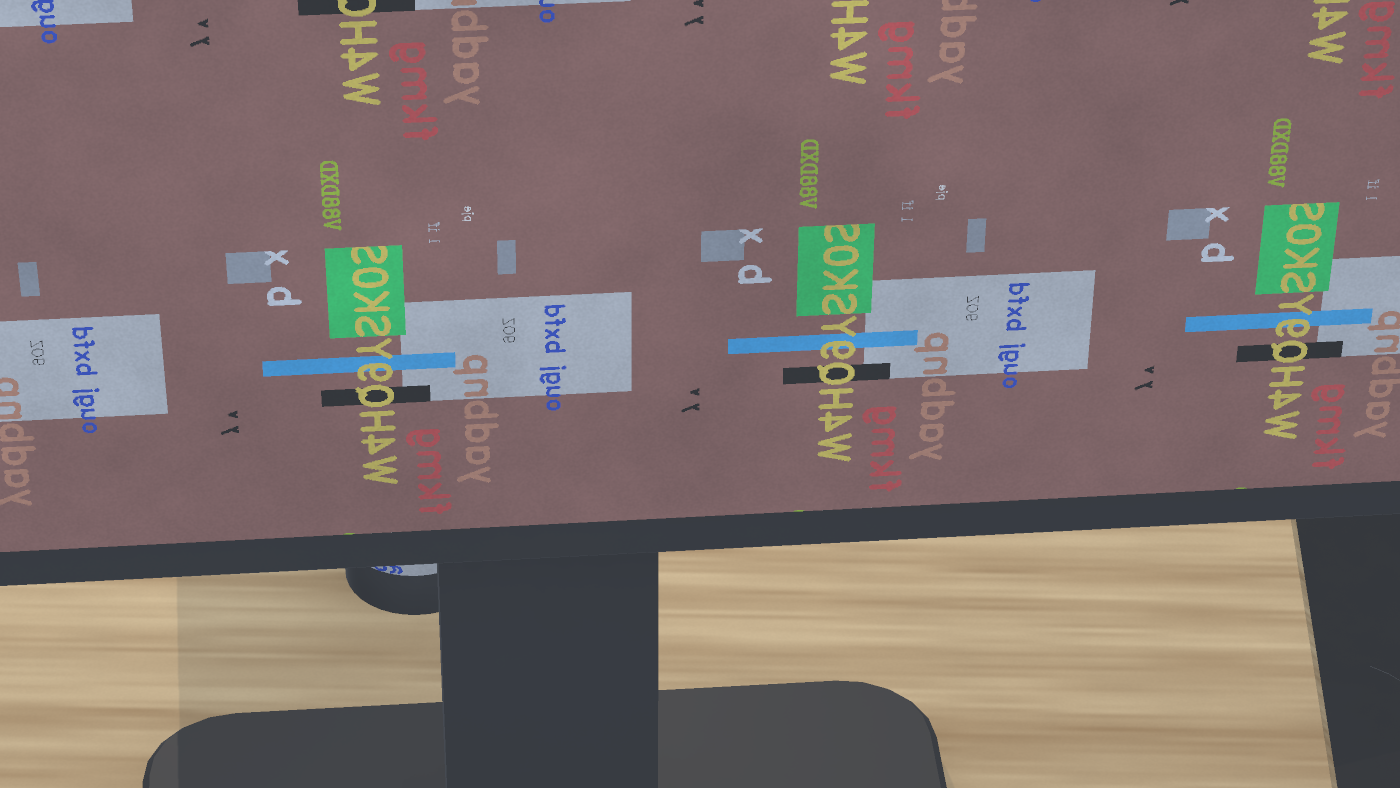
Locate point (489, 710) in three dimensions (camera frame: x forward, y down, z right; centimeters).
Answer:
(107.6, 8.1, -5.4)

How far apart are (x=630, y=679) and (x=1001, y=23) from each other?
0.22m

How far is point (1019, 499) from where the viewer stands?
1.03m

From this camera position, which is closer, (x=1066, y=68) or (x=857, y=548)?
(x=1066, y=68)

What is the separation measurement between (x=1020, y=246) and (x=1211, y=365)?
62 mm

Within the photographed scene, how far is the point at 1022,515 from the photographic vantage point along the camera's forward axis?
3.410 ft

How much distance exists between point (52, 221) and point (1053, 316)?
23.7 cm

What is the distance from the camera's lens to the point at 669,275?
984 mm

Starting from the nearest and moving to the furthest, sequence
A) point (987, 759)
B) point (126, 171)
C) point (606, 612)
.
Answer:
point (126, 171)
point (606, 612)
point (987, 759)

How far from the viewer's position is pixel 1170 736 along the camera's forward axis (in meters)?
1.18

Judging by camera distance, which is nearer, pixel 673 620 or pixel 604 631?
pixel 604 631

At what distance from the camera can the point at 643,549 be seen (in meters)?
1.03

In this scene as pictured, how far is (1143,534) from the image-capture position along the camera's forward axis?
1.25 meters

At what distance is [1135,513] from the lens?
1.04 m

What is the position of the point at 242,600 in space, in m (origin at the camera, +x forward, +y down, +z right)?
(1.225, 0.060, -0.134)

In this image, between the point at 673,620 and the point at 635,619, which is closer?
the point at 635,619

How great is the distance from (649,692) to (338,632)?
0.543 ft

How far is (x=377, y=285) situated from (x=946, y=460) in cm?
14.9

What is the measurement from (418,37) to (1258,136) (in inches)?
7.76

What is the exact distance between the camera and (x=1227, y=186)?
982mm

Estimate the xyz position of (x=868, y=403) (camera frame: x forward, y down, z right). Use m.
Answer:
(1.012, 0.002, 0.041)

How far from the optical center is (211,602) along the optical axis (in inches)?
48.21

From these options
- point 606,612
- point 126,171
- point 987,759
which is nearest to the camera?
point 126,171
